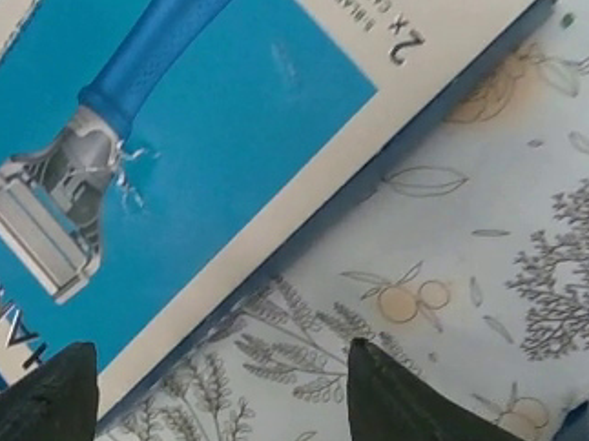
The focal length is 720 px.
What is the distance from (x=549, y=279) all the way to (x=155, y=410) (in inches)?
5.33

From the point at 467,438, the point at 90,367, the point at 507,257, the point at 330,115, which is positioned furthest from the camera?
the point at 507,257

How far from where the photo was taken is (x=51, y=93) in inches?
8.11

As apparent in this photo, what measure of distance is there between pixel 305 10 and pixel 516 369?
11.2cm

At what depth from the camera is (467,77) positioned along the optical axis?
0.170m

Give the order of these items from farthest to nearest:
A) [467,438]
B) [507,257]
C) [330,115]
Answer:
[507,257] > [330,115] > [467,438]

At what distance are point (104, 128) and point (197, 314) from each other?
59mm

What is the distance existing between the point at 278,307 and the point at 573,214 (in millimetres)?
88

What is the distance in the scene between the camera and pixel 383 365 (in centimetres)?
12.9

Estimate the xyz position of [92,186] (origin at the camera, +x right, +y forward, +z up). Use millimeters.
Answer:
(-59, 205, 10)

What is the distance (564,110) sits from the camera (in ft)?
0.626

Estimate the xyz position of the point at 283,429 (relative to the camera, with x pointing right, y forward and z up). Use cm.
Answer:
(-0.4, 22.8, -6.7)

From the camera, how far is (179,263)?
19.6cm

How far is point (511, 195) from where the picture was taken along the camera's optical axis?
197mm

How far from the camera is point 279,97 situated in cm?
18.2

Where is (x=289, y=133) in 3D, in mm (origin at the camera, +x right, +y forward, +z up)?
(-2, 182, 21)

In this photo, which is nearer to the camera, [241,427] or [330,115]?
[330,115]

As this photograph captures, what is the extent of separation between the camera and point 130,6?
19.4 cm

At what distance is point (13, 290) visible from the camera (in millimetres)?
218

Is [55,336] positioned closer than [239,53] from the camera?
No

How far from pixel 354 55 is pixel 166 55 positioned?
52mm

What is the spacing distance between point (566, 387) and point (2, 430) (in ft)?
0.510
